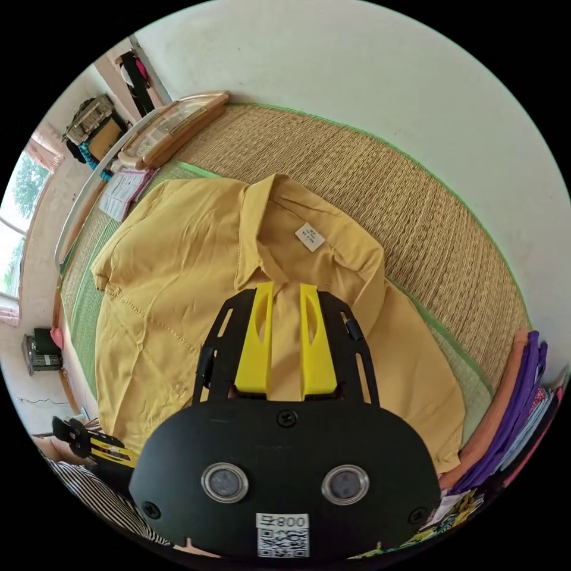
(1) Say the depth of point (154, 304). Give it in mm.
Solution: I'd say 264 mm.
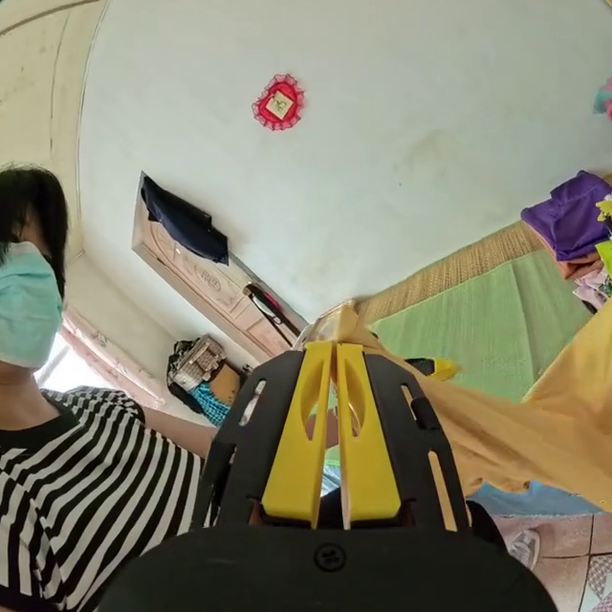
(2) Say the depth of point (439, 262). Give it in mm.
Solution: I'd say 1348 mm.
